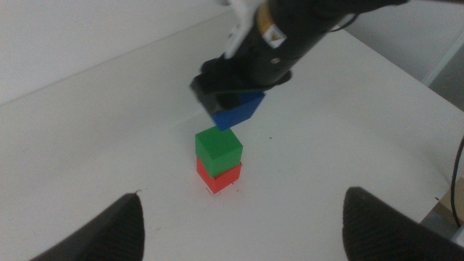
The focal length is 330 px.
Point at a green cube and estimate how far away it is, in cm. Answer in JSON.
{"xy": [218, 145], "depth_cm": 46.2}
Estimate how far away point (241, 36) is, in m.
0.278
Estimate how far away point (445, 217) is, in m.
0.541
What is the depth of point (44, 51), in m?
0.593
